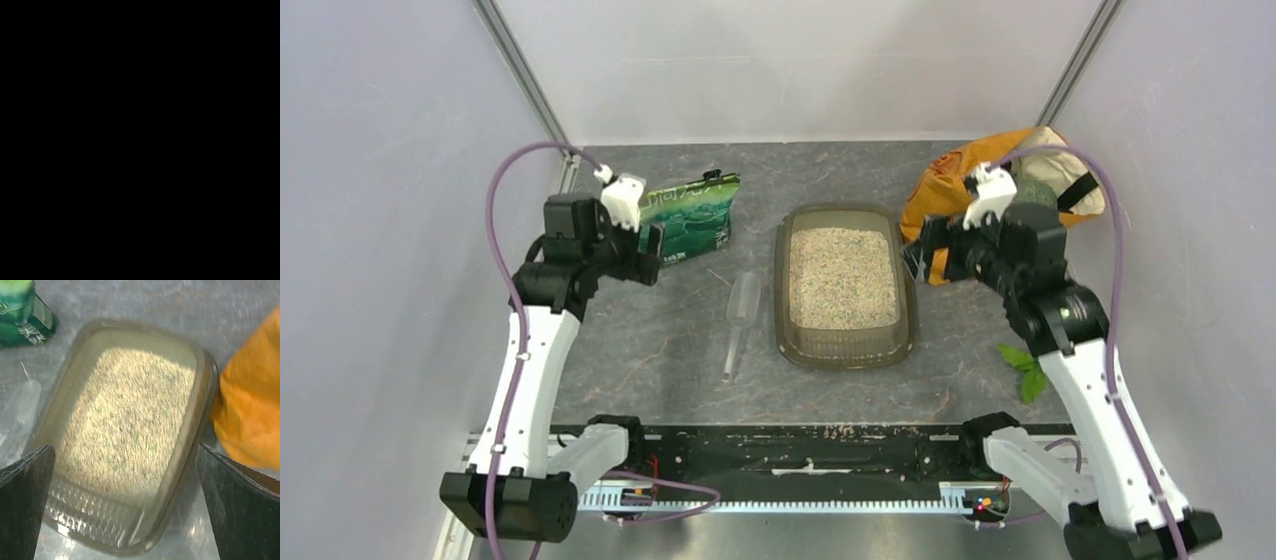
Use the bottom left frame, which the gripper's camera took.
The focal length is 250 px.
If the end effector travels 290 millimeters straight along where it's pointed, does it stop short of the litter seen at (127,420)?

no

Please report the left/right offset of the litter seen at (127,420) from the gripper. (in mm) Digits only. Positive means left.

-2

